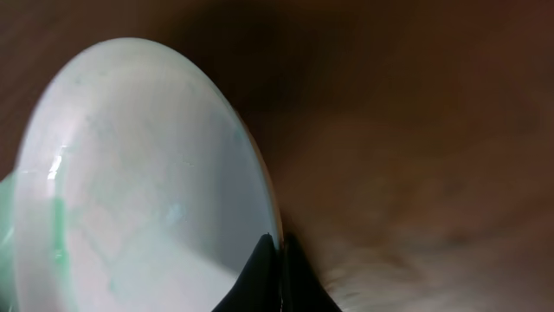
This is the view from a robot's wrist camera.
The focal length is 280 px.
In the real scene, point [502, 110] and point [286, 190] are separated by 17.8 centimetres, point to point.
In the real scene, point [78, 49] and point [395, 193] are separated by 37.3 centimetres, point to point.
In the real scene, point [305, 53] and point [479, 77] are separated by 13.9 centimetres, point to point.
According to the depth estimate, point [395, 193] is 22.8 centimetres from the camera.
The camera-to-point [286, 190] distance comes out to 25.2 centimetres.
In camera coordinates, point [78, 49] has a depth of 32.3 centimetres.
